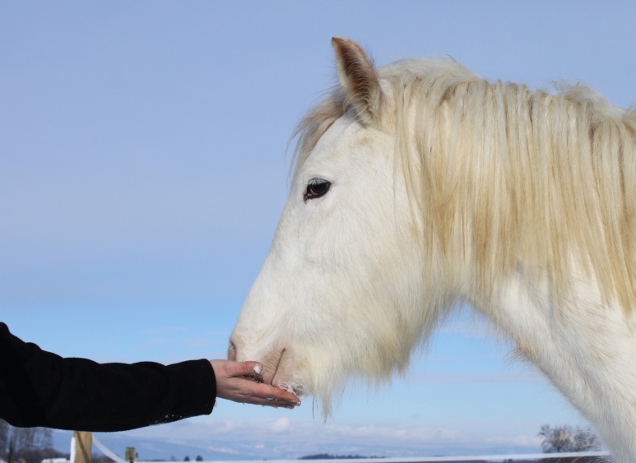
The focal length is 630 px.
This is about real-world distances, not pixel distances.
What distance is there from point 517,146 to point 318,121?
2.66 ft

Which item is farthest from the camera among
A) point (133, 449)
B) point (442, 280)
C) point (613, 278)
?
point (133, 449)

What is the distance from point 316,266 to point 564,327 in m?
0.77

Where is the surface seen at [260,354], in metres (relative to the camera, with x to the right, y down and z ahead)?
(-0.20, 0.42, 2.12)

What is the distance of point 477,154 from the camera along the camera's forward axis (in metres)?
1.82

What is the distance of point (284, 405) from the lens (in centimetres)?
224

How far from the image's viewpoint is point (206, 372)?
84.0 inches

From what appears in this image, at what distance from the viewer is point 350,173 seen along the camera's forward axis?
2029mm

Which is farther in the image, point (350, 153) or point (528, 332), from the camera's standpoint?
point (350, 153)

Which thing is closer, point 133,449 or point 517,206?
point 517,206

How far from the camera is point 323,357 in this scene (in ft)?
6.98

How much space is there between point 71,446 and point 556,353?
5.01m

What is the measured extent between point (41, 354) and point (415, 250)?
1.17 m

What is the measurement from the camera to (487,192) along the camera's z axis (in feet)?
5.89

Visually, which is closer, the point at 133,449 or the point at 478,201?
the point at 478,201

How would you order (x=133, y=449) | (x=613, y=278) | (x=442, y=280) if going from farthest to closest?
1. (x=133, y=449)
2. (x=442, y=280)
3. (x=613, y=278)

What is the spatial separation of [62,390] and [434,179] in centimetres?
128

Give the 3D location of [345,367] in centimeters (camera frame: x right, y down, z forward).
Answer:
(10, 47, 218)

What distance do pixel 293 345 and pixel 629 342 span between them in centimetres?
102

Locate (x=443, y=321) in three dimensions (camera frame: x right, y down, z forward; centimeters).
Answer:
(43, 31, 217)

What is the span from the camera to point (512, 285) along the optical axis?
1.76 metres

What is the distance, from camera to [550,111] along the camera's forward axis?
1839mm

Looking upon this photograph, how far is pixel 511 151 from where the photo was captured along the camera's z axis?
1796mm
